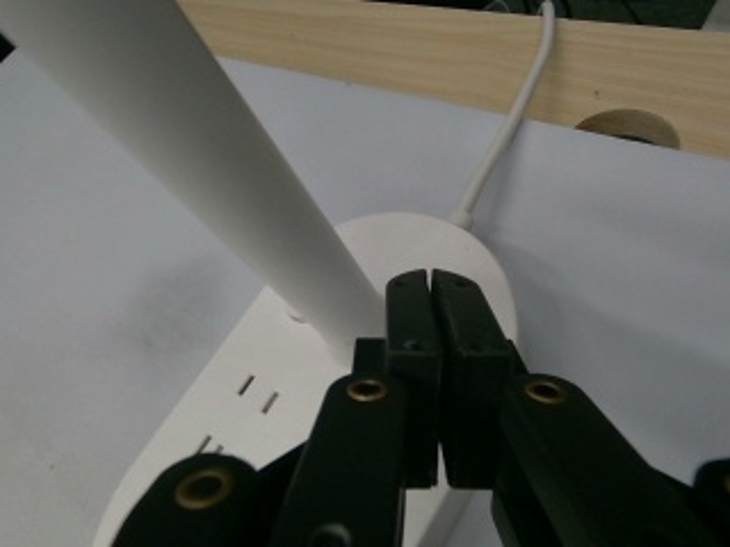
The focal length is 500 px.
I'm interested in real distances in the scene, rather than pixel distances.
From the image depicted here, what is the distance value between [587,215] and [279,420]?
0.14 m

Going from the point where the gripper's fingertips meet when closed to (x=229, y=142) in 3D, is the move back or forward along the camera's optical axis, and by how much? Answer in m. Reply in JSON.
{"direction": "back", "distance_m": 0.024}

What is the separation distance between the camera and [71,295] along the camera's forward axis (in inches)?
10.93

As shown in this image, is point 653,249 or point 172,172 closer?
point 172,172

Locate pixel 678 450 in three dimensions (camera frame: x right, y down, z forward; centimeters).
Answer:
(9.3, 5.3, 14.4)

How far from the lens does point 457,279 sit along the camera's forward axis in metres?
0.10

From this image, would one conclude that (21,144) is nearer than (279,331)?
No

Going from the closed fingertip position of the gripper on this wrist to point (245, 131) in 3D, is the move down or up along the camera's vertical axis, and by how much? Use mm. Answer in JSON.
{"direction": "up", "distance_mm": 32}

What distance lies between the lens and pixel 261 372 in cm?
17.3

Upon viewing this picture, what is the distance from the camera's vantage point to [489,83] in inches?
10.69

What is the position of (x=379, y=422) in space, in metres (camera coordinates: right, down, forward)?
(0.002, 0.019, 0.062)

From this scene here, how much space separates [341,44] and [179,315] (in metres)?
0.21

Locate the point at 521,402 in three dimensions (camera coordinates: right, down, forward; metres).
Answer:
(0.021, 0.017, 0.066)

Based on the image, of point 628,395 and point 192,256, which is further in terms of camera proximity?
point 192,256

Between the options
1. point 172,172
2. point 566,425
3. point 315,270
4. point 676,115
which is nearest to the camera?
point 566,425

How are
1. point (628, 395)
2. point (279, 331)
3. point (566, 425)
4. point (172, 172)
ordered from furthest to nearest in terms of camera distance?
point (279, 331) > point (628, 395) > point (172, 172) > point (566, 425)

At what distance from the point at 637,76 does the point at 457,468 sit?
0.24 m

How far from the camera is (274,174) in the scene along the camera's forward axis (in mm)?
98

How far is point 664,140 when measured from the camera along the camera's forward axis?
8.81 inches

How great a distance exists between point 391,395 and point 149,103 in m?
0.06

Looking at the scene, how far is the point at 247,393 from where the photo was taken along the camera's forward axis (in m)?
0.17

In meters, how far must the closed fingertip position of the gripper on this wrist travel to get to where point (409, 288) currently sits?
0.02

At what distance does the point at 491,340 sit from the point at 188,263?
21.1cm

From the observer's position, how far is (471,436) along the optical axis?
0.08m

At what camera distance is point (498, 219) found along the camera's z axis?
0.672 feet

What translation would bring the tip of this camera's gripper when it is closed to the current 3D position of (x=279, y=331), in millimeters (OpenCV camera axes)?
(-42, 14, 66)

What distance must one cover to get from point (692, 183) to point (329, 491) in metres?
0.19
